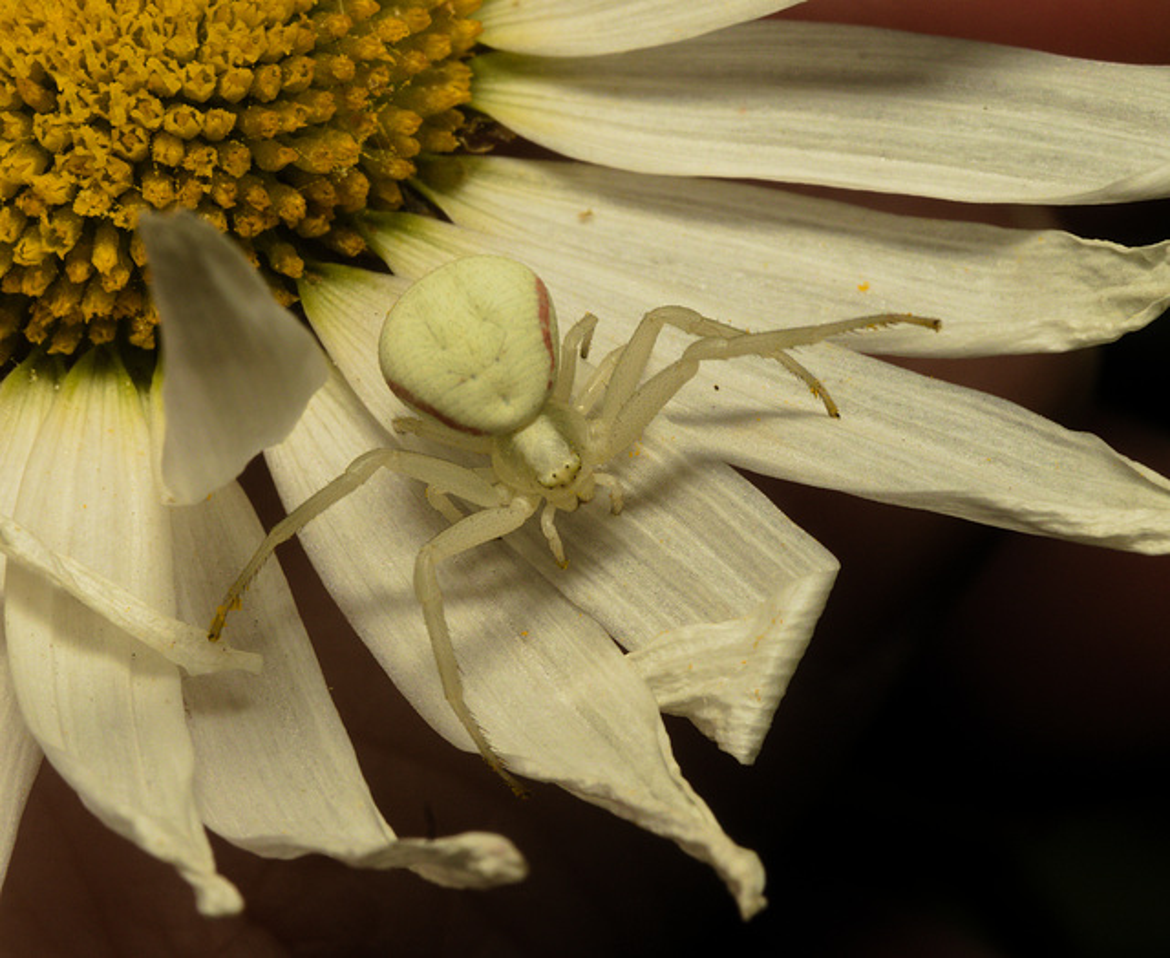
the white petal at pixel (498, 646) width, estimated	0.5 centimeters
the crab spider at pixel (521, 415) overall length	2.1 centimeters
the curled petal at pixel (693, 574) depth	5.2 centimeters
